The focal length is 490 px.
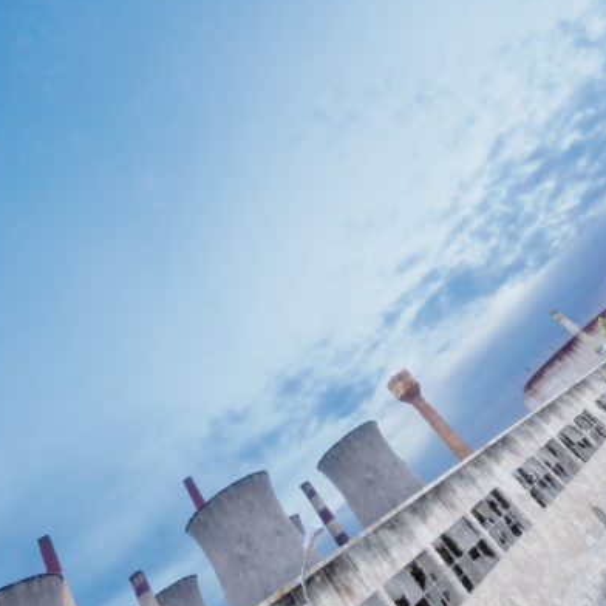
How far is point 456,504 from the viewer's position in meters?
28.1

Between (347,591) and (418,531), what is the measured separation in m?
5.70

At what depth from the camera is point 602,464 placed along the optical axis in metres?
38.1

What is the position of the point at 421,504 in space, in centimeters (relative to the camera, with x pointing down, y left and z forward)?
(1050, -608, 2690)

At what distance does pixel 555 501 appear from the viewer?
1272 inches

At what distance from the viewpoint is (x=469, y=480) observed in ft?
98.8

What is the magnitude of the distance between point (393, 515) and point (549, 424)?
20.0 metres

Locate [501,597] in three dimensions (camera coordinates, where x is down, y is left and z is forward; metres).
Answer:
(13.92, -9.32, 24.86)

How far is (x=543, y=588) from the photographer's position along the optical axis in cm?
2652

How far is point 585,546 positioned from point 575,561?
6.04 ft

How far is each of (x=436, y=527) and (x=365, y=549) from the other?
4.91 m

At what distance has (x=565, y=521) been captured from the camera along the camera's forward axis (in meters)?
31.3

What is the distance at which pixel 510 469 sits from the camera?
3273 cm

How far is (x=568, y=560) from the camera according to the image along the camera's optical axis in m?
28.9

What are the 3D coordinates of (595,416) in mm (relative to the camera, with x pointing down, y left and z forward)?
(9415, -24384, 43519)

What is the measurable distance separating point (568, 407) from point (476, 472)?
16.3 meters

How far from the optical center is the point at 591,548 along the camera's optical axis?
30.6 metres
